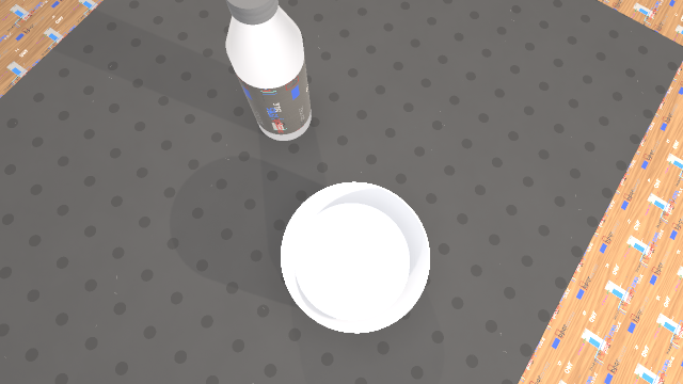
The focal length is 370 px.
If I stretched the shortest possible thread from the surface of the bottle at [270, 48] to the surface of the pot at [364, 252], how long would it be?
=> about 2.9 in
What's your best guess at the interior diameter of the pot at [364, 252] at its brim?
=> about 4.3 in
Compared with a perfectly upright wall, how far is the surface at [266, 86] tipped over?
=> about 0 degrees
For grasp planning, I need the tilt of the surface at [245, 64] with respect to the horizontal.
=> about 67 degrees
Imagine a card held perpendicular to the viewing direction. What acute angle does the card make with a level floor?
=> about 15 degrees
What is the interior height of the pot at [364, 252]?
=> about 2.0 in
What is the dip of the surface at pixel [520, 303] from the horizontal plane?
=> about 0 degrees
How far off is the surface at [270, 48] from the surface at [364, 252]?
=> about 7.2 in
